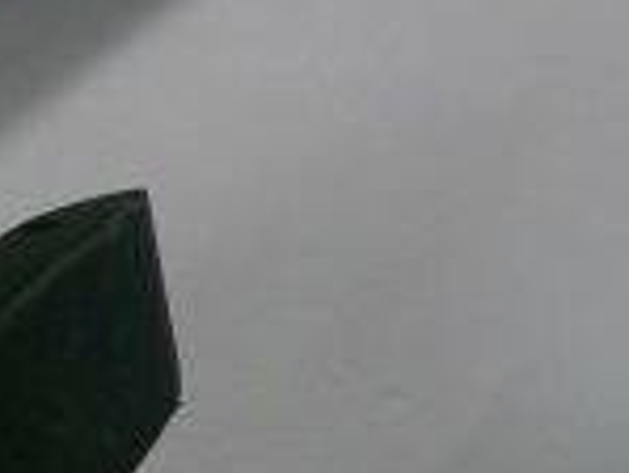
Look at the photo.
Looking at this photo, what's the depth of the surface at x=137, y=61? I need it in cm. Around 21.1 cm.
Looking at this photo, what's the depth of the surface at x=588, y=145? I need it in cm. Around 17.0 cm.
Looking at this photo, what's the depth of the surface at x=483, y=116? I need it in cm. Around 18.1 cm.
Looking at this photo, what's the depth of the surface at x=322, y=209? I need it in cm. Around 17.7 cm.
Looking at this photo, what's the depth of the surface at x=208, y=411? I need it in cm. Around 16.0 cm.
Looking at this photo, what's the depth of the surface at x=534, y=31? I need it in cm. Around 19.0 cm.
